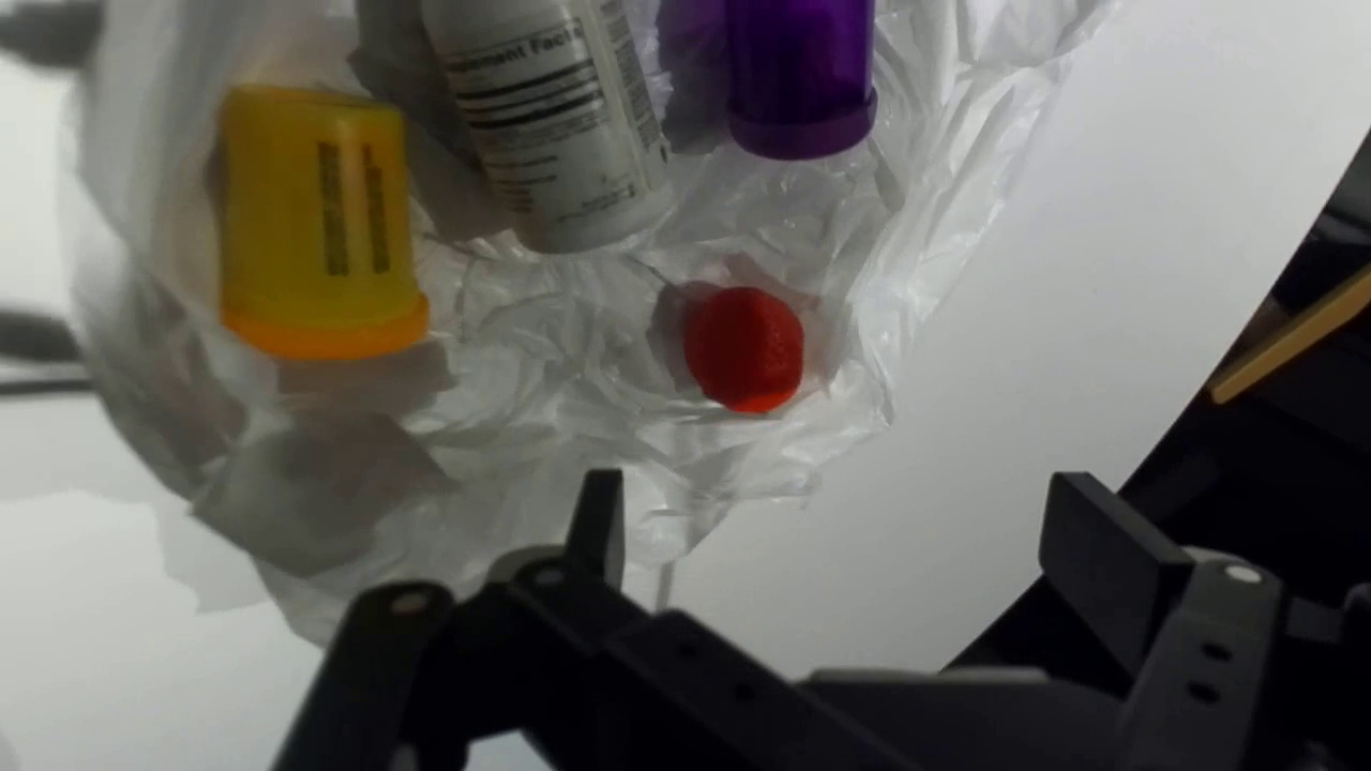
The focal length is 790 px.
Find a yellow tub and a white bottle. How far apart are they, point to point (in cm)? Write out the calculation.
Yellow tub: at (317, 209), depth ~ 17.8 cm
White bottle: at (557, 130), depth ~ 18.3 cm
Gap in the image plane ~ 5.7 cm
Depth gap = 18.3 - 17.8 = 0.5 cm
Straight-line distance = sqrt(gap in the image plane**2 + depth gap**2) = sqrt(5.7**2 + 0.5**2) = 5.7 cm
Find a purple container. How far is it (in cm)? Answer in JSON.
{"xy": [800, 75], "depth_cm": 22.5}
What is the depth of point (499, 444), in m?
0.26
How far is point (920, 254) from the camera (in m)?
0.30
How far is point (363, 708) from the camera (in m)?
0.09
